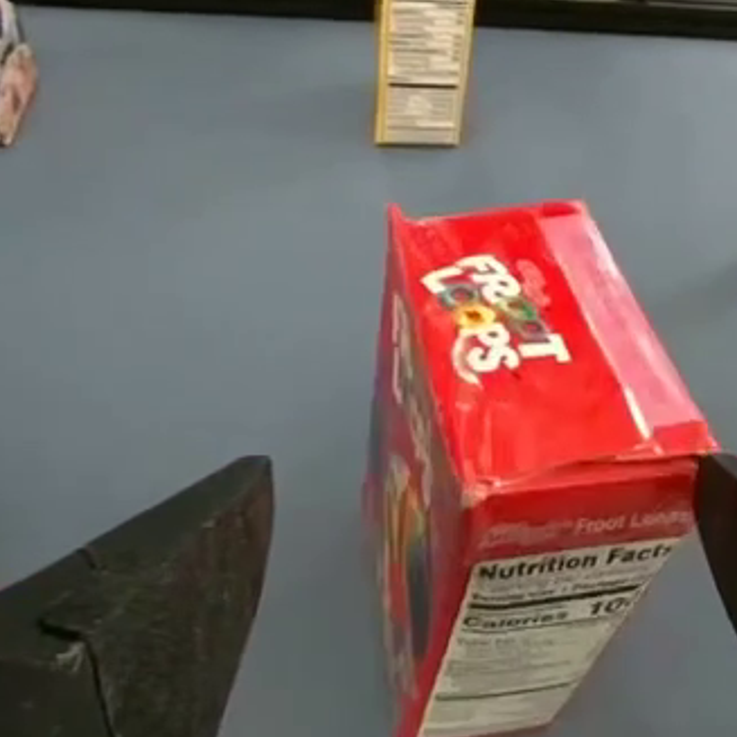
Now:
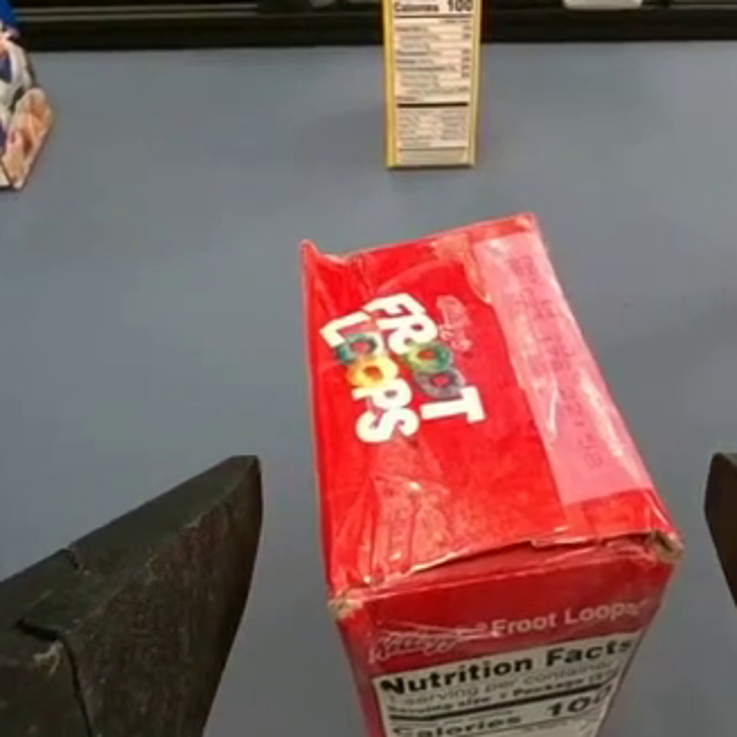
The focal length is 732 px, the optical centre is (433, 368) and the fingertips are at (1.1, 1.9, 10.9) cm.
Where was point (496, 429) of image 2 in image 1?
[580, 368]
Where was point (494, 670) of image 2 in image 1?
[567, 564]
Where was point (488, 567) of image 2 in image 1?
[581, 474]
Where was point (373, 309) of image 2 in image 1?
[464, 265]
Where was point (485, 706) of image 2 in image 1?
[547, 599]
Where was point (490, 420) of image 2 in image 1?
[574, 361]
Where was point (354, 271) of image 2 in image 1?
[438, 233]
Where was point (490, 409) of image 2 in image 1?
[573, 352]
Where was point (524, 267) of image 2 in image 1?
[583, 242]
